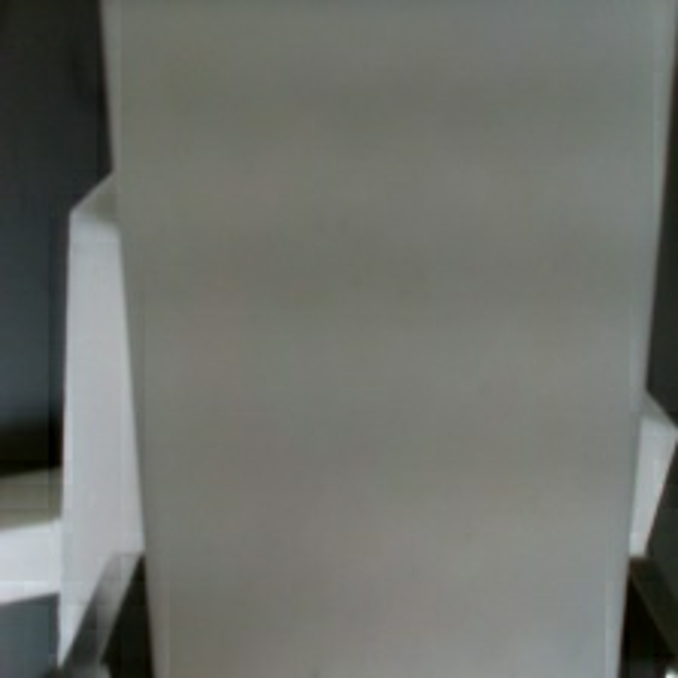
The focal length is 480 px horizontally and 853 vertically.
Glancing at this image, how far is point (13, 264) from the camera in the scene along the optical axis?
0.214 m

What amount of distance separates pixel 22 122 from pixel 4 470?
9.3 centimetres

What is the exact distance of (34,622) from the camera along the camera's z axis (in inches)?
9.72

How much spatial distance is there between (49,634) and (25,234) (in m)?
0.119

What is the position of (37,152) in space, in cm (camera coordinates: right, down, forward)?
(-13.1, -4.4, 20.6)

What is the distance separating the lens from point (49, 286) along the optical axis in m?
0.218

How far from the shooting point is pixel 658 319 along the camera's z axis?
0.229m

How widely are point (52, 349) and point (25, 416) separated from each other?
2.4 cm

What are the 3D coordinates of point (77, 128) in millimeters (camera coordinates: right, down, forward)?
(-114, -49, 205)

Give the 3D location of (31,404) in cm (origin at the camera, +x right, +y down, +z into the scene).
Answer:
(-14.7, 1.9, 22.6)

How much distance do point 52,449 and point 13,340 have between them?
3.3 centimetres

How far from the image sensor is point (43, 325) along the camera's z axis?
0.221 m

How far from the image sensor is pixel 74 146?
207 millimetres

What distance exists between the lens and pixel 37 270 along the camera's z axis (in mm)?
216

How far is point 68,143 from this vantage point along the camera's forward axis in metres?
0.206

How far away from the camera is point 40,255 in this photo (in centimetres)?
21.5
